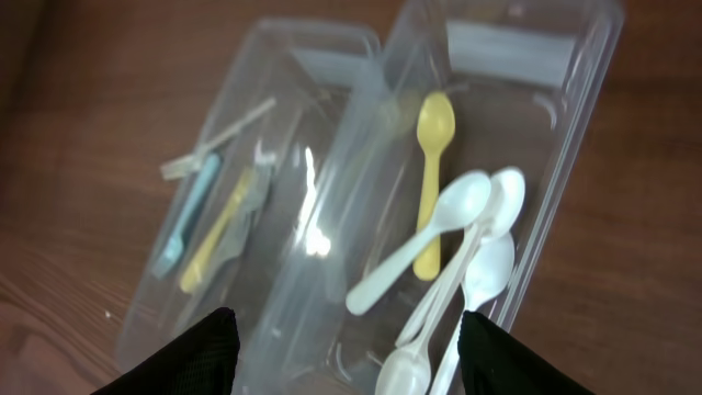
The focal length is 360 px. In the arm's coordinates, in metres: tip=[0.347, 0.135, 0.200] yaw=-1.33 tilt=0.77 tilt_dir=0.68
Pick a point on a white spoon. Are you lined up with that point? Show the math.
White spoon: pixel (462, 202)
Going straight down, the gripper lands at: (447, 302)
Error right in the image ≈ 0.017 m
Error up in the image ≈ 0.075 m
Image right, in the arm's axes = (cos(yaw), sin(yaw)) = (cos(-1.33), sin(-1.33)) = (0.238, -0.971)
Image up, in the arm's axes = (-sin(yaw), cos(yaw)) = (0.971, 0.238)
Move = error right × image right + error up × image up = 0.017 × (0.238, -0.971) + 0.075 × (0.971, 0.238) = (0.077, 0.001) m
Target = tip + move = (0.347, 0.135) + (0.077, 0.001) = (0.424, 0.136) m
Length of the move = √(0.077² + 0.001²) = 0.077 m
Lined up (within 0.02 m)? 0.077 ≥ 0.02, so no
